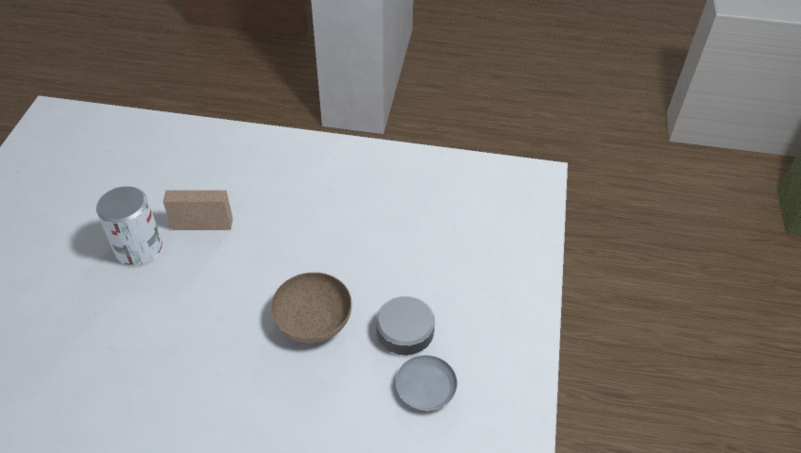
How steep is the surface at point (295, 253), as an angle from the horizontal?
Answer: Approx. 0 degrees
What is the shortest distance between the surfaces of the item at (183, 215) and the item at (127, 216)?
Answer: Approx. 2.3 centimetres
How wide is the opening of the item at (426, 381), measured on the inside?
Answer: Approx. 8.3 centimetres
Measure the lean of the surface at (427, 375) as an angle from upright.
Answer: Approx. 90 degrees
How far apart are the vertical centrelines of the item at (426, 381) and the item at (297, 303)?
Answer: Approx. 20.0 centimetres
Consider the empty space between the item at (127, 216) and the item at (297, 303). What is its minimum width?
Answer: Approx. 22.0 centimetres
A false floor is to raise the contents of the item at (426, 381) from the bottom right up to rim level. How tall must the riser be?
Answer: Approx. 1.2 centimetres
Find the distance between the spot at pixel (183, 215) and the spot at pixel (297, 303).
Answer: Approx. 24.3 centimetres
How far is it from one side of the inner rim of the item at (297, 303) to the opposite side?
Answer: Approx. 11.3 centimetres
